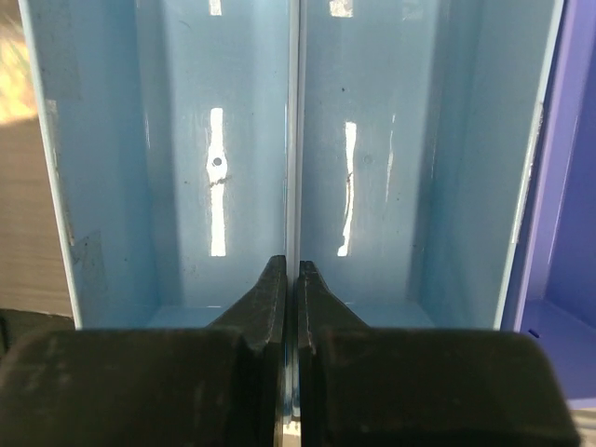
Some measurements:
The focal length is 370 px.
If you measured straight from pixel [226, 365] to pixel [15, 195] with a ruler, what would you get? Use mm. Around 487 mm, point to point.
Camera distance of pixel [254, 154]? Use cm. It's about 17.2 cm away.
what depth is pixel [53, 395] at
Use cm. Depth: 3.0 cm.
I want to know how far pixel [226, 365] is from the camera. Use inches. Roughly 1.4 in.
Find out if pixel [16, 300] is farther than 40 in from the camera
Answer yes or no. No.
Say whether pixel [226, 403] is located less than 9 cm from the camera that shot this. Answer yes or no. Yes.
